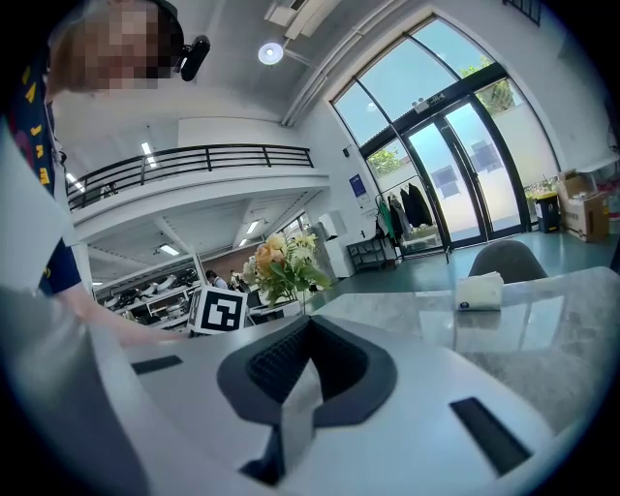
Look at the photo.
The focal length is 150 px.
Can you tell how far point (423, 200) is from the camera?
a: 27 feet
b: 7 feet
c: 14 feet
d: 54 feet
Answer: b: 7 feet
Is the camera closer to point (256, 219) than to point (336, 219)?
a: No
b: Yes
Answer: a: No
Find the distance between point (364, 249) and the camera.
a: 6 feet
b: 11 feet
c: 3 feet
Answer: b: 11 feet
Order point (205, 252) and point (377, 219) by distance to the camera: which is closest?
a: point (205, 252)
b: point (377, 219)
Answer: b: point (377, 219)
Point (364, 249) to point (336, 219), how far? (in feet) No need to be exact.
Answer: 4 feet
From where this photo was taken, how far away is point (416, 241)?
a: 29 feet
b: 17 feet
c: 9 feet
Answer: c: 9 feet
